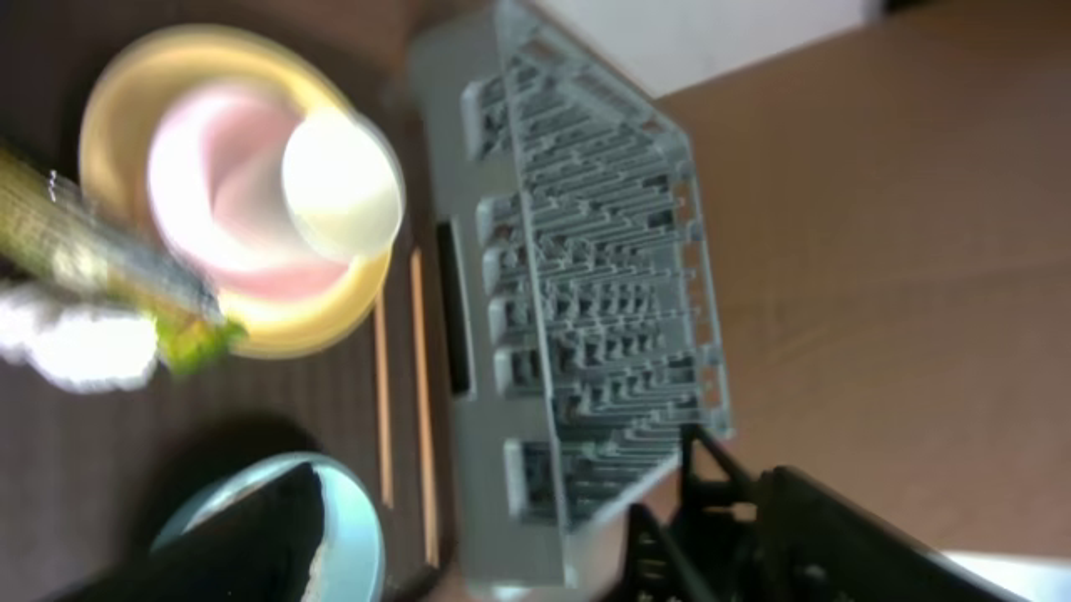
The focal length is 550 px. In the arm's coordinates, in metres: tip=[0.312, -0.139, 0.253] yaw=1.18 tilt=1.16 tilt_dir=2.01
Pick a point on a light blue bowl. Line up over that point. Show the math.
Light blue bowl: at (352, 566)
Where the gripper would land: (21, 470)
Gap right in the picture ≈ 0.155 m
Gap up in the picture ≈ -0.056 m
Picture right, in the arm's axes = (cos(yaw), sin(yaw)) = (cos(1.18), sin(1.18)) = (0.381, 0.925)
Picture up, in the arm's axes = (-sin(yaw), cos(yaw)) = (-0.925, 0.381)
Move = gap right × picture right + gap up × picture up = 0.155 × (0.381, 0.925) + (-0.056) × (-0.925, 0.381) = (0.111, 0.122) m
New position = tip + move = (0.312, -0.139) + (0.111, 0.122) = (0.423, -0.017) m
Distance to move = √(0.111² + 0.122²) = 0.165 m
Already lined up (within 0.02 m)? 0.165 ≥ 0.02, so no
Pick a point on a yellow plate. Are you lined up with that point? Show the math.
Yellow plate: at (191, 56)
Where the gripper would land: (21, 470)
Gap right in the picture ≈ 0.019 m
Gap up in the picture ≈ 0.219 m
Picture right, in the arm's axes = (cos(yaw), sin(yaw)) = (cos(1.18), sin(1.18)) = (0.381, 0.925)
Picture up, in the arm's axes = (-sin(yaw), cos(yaw)) = (-0.925, 0.381)
Move = gap right × picture right + gap up × picture up = 0.019 × (0.381, 0.925) + 0.219 × (-0.925, 0.381) = (-0.195, 0.101) m
New position = tip + move = (0.312, -0.139) + (-0.195, 0.101) = (0.117, -0.038) m
Distance to move = √((-0.195)² + 0.101²) = 0.220 m
Lined up (within 0.02 m)? 0.220 ≥ 0.02, so no
